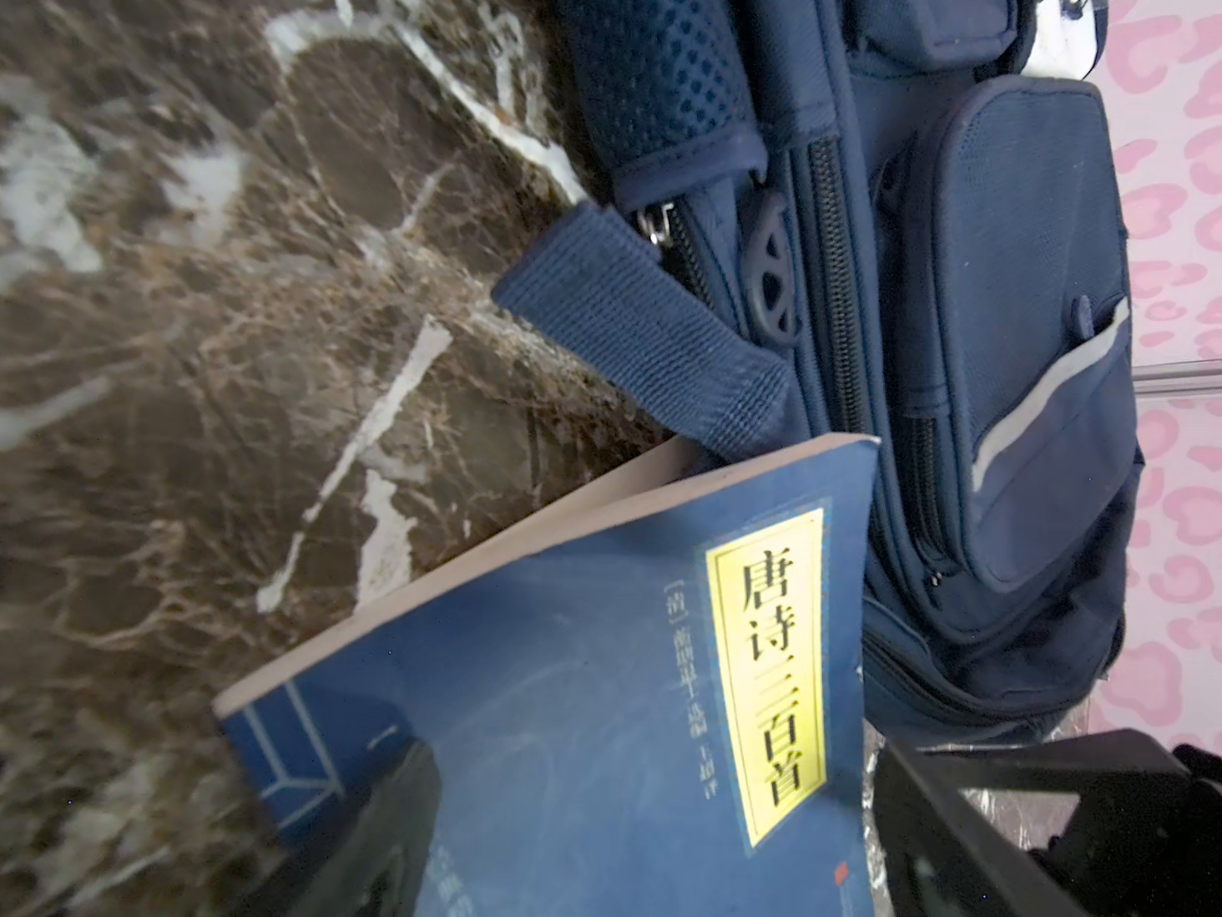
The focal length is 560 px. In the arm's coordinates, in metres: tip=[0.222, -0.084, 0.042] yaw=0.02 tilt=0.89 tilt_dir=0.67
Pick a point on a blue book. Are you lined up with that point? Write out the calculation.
Blue book: at (622, 676)
Where the gripper would land, going straight down: (554, 725)
Gap right in the image ≈ 0.014 m
Gap up in the image ≈ 0.007 m
Image right, in the arm's axes = (cos(yaw), sin(yaw)) = (cos(0.02), sin(0.02)) = (1.000, 0.020)
Image up, in the arm's axes = (-sin(yaw), cos(yaw)) = (-0.020, 1.000)
Move = gap right * image right + gap up * image up = 0.014 * (1.000, 0.020) + 0.007 * (-0.020, 1.000) = (0.014, 0.007) m
New position = tip + move = (0.222, -0.084) + (0.014, 0.007) = (0.236, -0.077) m
Length of the move = sqrt(0.014^2 + 0.007^2) = 0.016 m
Lined up (within 0.02 m)? 0.016 < 0.02, so yes
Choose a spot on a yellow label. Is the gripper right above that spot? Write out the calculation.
Yellow label: at (766, 571)
Where the gripper would land, going straight down: (554, 725)
Gap right in the image ≈ 0.046 m
Gap up in the image ≈ 0.026 m
Image right, in the arm's axes = (cos(yaw), sin(yaw)) = (cos(0.02), sin(0.02)) = (1.000, 0.020)
Image up, in the arm's axes = (-sin(yaw), cos(yaw)) = (-0.020, 1.000)
Move = gap right * image right + gap up * image up = 0.046 * (1.000, 0.020) + 0.026 * (-0.020, 1.000) = (0.045, 0.027) m
New position = tip + move = (0.222, -0.084) + (0.045, 0.027) = (0.267, -0.057) m
Length of the move = sqrt(0.045^2 + 0.027^2) = 0.052 m
Lined up (within 0.02 m)? 0.052 >= 0.02, so no
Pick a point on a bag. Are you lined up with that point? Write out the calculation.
Bag: at (866, 265)
Where the gripper would land, going straight down: (554, 725)
Gap right in the image ≈ 0.074 m
Gap up in the image ≈ 0.098 m
Image right, in the arm's axes = (cos(yaw), sin(yaw)) = (cos(0.02), sin(0.02)) = (1.000, 0.020)
Image up, in the arm's axes = (-sin(yaw), cos(yaw)) = (-0.020, 1.000)
Move = gap right * image right + gap up * image up = 0.074 * (1.000, 0.020) + 0.098 * (-0.020, 1.000) = (0.072, 0.099) m
New position = tip + move = (0.222, -0.084) + (0.072, 0.099) = (0.294, 0.015) m
Length of the move = sqrt(0.072^2 + 0.099^2) = 0.122 m
Lined up (within 0.02 m)? 0.122 >= 0.02, so no
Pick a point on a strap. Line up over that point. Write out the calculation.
Strap: at (588, 286)
Where the gripper would land, going straight down: (554, 725)
Gap right in the image ≈ -0.001 m
Gap up in the image ≈ 0.080 m
Image right, in the arm's axes = (cos(yaw), sin(yaw)) = (cos(0.02), sin(0.02)) = (1.000, 0.020)
Image up, in the arm's axes = (-sin(yaw), cos(yaw)) = (-0.020, 1.000)
Move = gap right * image right + gap up * image up = -0.001 * (1.000, 0.020) + 0.080 * (-0.020, 1.000) = (-0.003, 0.080) m
New position = tip + move = (0.222, -0.084) + (-0.003, 0.080) = (0.219, -0.004) m
Length of the move = sqrt((-0.003)^2 + 0.080^2) = 0.080 m
Lined up already (within 0.02 m)? 0.080 >= 0.02, so no
